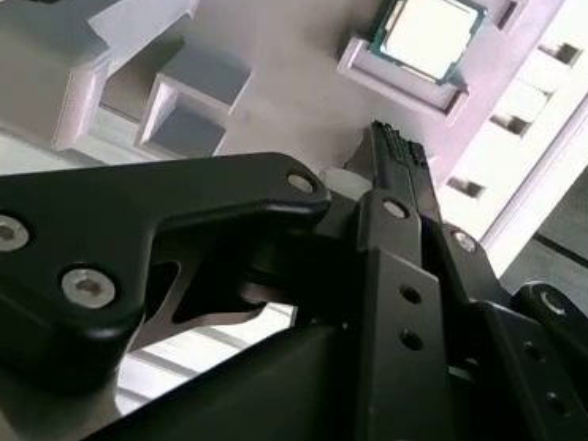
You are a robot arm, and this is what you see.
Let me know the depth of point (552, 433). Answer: 78 millimetres
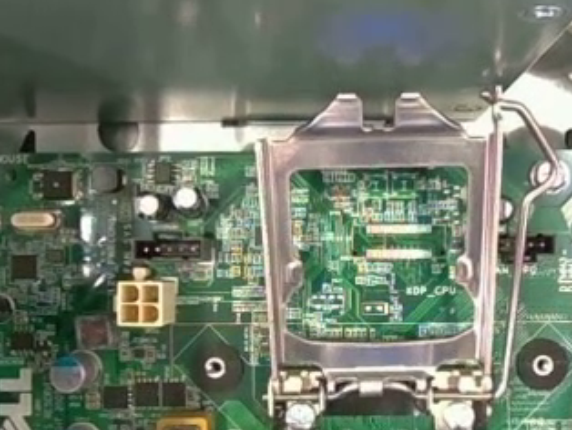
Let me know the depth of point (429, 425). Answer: 160 millimetres
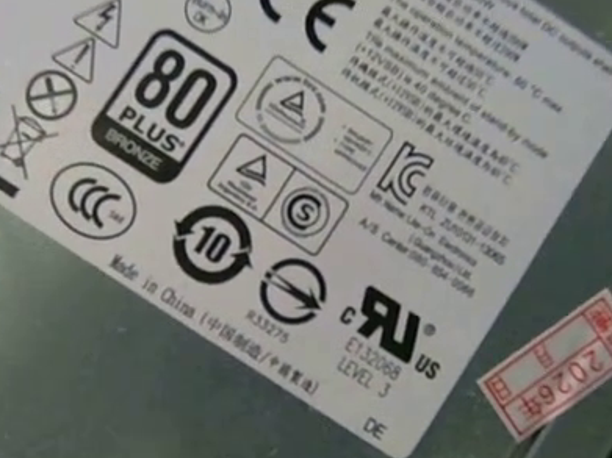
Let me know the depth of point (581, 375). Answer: 58 millimetres
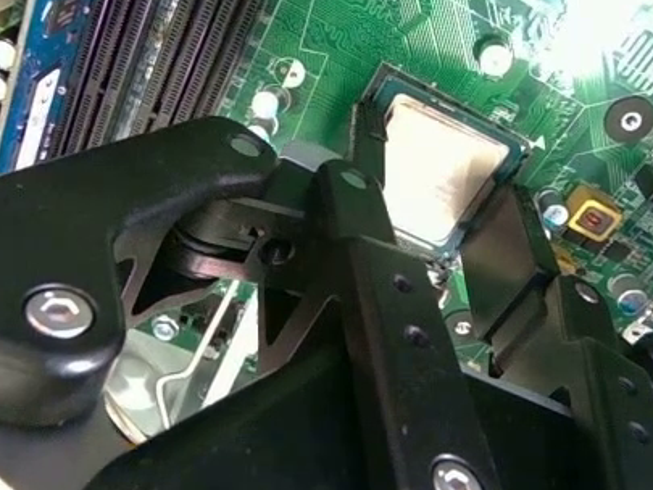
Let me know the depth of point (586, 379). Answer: 95 millimetres
